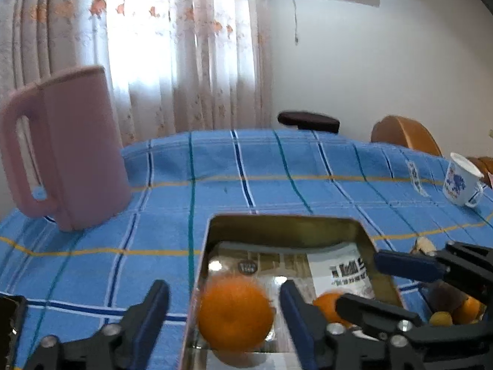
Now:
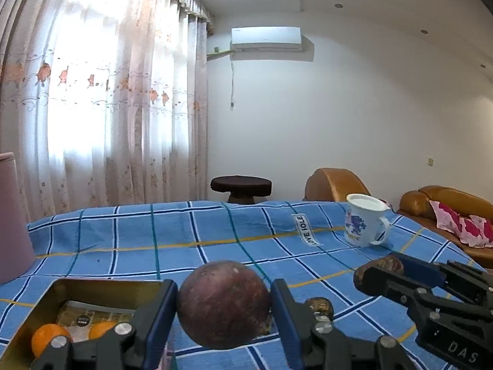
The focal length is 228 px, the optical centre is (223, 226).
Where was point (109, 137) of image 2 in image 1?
[175, 67]
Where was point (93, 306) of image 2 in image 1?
[256, 247]
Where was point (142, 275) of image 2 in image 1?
[290, 208]
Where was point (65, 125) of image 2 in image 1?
[128, 55]
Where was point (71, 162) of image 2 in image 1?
[136, 93]
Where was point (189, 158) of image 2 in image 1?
[255, 90]
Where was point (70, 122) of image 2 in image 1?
[132, 52]
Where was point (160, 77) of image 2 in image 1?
[223, 9]
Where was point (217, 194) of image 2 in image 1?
[282, 129]
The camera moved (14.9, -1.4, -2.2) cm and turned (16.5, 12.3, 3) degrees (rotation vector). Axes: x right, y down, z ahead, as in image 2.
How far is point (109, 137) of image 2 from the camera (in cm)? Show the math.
Same point in image 1: (175, 67)
Lens distortion: too large to triangulate
Depth by eye: about 121.8 cm
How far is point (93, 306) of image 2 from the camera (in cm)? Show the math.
Same point in image 1: (256, 247)
Lens distortion: too large to triangulate
Depth by eye: about 23.7 cm
